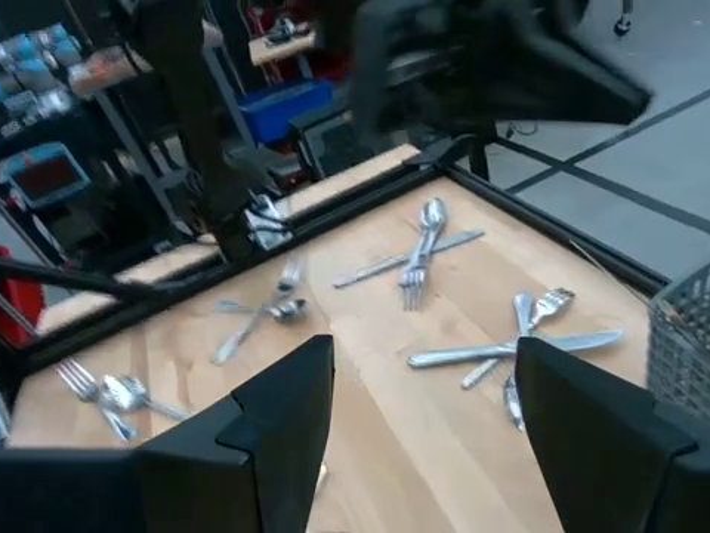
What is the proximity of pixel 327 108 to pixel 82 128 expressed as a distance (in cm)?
122.4

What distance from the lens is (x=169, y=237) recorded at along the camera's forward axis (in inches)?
111.26

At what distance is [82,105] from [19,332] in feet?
4.382

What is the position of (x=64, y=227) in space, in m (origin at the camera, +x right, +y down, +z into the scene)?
(-1.574, -0.213, 2.674)

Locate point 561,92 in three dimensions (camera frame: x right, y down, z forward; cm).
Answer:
(9.4, -7.9, 21.2)

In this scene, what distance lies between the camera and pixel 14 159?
233.0cm

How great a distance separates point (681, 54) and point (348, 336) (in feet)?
11.519

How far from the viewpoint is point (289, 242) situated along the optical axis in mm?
775

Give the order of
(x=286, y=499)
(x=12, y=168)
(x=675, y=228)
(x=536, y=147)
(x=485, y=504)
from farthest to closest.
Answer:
(x=536, y=147)
(x=12, y=168)
(x=675, y=228)
(x=485, y=504)
(x=286, y=499)

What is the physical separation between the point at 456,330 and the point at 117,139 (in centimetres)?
258.9

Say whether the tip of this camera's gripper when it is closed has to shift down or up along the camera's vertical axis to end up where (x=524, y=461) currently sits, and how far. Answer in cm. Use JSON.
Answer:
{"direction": "down", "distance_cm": 14.4}

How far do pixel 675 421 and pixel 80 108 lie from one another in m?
2.838

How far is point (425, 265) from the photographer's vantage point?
0.634 m

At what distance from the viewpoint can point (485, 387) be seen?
1.511 feet

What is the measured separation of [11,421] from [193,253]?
34.1 cm

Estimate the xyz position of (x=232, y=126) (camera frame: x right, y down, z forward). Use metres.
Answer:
(-0.713, -0.821, 2.854)

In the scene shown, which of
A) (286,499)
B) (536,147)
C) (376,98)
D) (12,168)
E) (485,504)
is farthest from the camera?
(536,147)

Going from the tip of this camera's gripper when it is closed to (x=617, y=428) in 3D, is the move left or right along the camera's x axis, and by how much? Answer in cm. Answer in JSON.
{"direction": "right", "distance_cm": 2.1}

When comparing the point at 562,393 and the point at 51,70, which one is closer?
the point at 562,393

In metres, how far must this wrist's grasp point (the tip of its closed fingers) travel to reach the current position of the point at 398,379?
0.408

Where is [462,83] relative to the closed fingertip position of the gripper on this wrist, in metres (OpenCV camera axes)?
(0.035, -0.107, 0.118)

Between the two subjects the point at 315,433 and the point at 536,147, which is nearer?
the point at 315,433

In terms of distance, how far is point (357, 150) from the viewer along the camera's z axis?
2.549 metres

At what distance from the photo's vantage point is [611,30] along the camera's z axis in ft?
11.969

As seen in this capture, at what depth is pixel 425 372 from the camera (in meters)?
0.498

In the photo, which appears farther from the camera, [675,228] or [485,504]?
[675,228]

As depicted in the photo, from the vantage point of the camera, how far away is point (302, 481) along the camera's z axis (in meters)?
0.080
